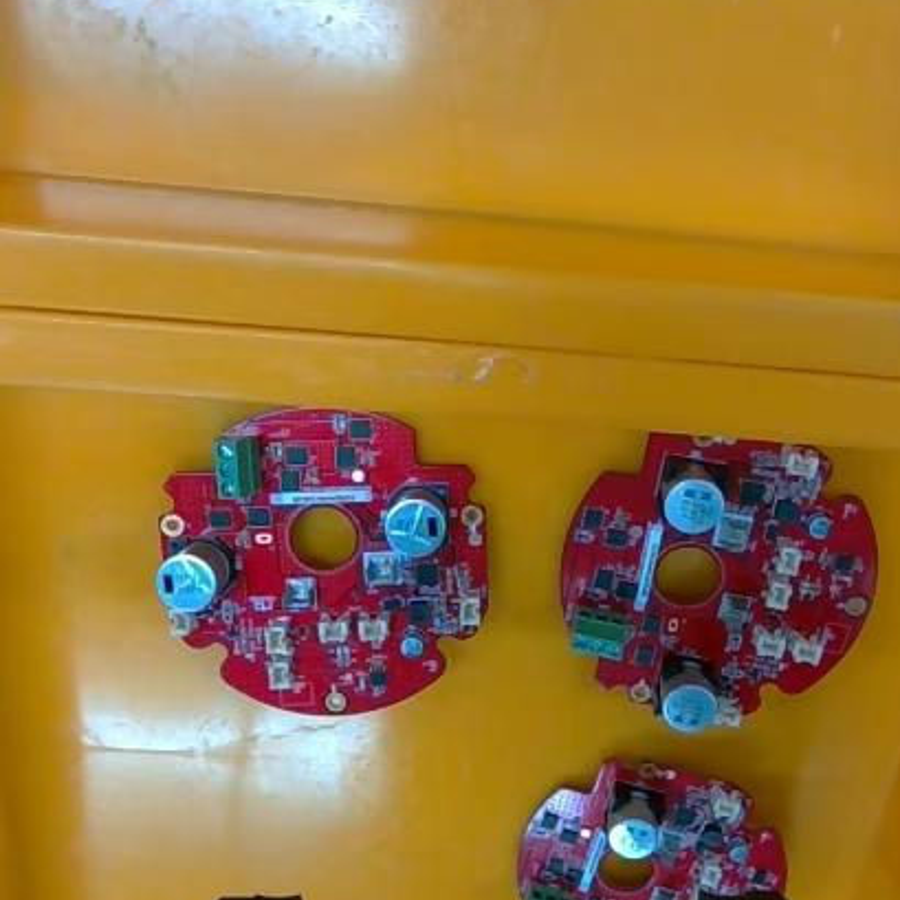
To place the round red circuit board seen at column 379, row 626 at the green terminal block seen at column 236, row 469, the robot would have to move it horizontally to the left in the image.
Vertical direction in the photo, the round red circuit board seen at column 379, row 626 to the green terminal block seen at column 236, row 469: up.
